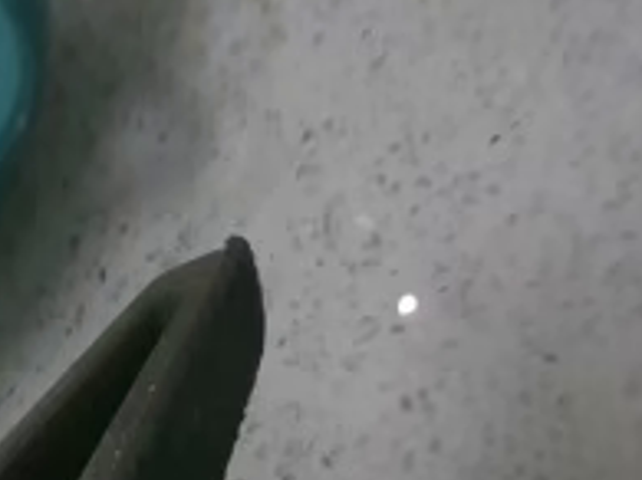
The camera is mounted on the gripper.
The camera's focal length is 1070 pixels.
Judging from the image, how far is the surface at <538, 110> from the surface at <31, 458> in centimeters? 24.1 centimetres
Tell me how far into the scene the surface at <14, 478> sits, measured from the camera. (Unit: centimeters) 9.3 centimetres
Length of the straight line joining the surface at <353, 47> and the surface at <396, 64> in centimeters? 1.4 centimetres
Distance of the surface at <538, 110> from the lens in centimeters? 31.2 centimetres
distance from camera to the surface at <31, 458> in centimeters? 9.5 centimetres
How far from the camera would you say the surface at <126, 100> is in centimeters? 33.4 centimetres
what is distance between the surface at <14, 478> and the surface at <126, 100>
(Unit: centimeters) 25.0 centimetres
